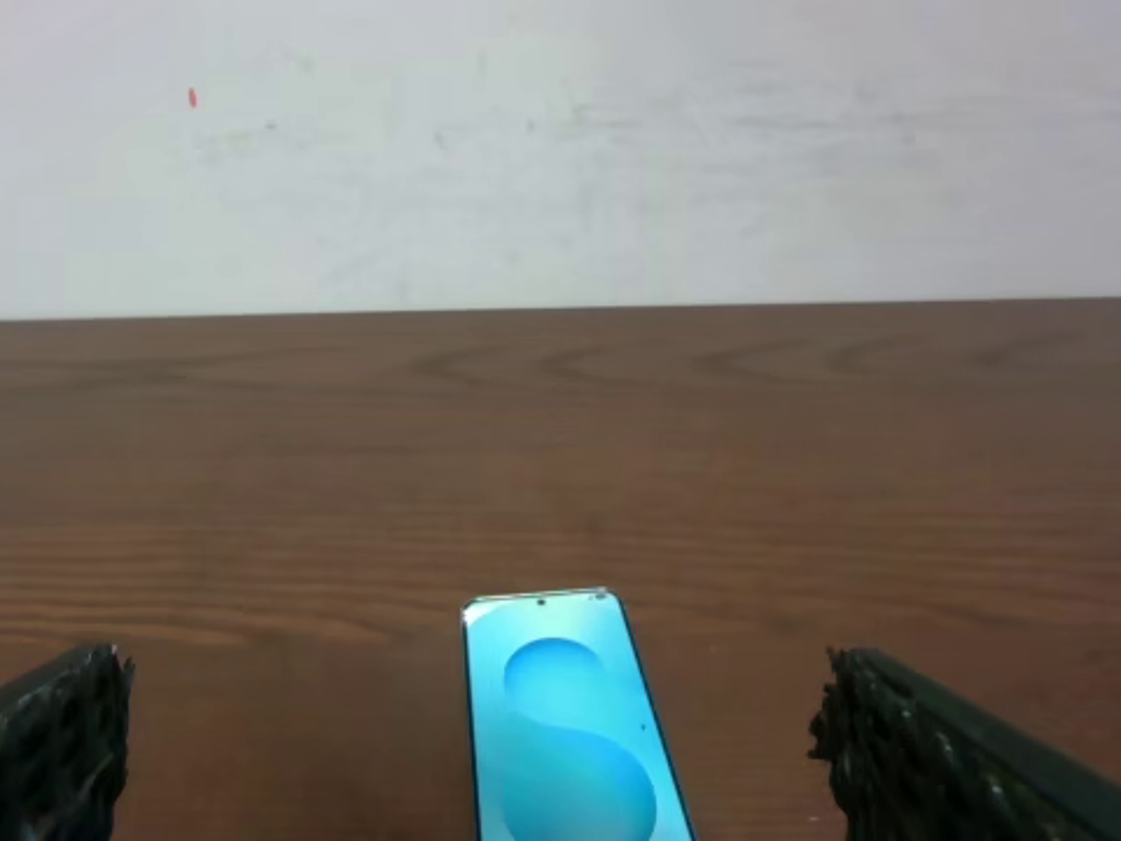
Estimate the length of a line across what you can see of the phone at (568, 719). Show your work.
True span ≈ 6.7 cm
Opposite edges: (470, 726), (654, 713)
Apparent span = √((654 - 470)² + (726 - 713)²) = 184 px
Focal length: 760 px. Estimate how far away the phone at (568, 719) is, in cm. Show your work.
Distance from the camera = focal length · true span / apparent span = 760 · 6.7 / 184 = 27.7 cm
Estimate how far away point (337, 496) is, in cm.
40.6
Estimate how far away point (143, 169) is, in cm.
55.5
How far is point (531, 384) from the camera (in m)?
0.506
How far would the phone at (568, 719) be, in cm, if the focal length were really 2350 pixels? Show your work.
Distance from the camera = focal length · true span / apparent span = 2350 · 6.7 / 184 = 85.6 cm
